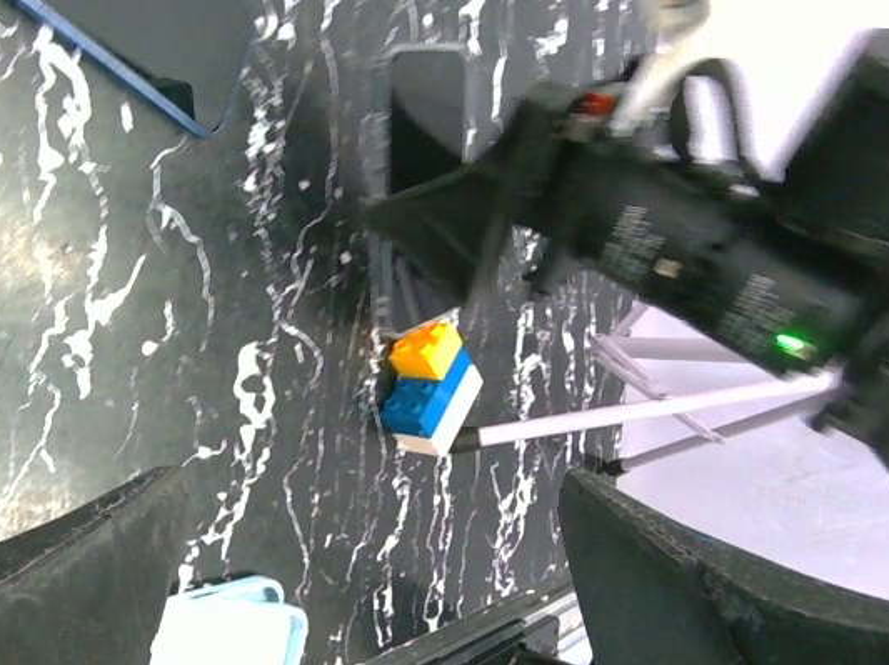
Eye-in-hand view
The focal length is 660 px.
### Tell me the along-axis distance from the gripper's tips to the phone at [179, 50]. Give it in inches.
8.3in

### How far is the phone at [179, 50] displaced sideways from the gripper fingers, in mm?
Left 84mm

